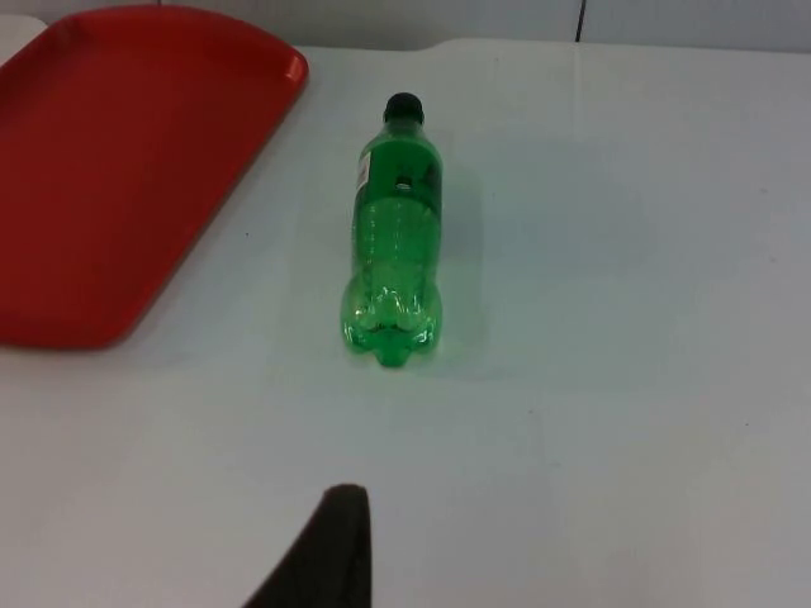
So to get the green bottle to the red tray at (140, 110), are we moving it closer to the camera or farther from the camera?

Farther

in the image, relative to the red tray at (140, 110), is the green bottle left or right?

Right

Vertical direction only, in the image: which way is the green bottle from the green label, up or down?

Down

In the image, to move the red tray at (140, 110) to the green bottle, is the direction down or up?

Down

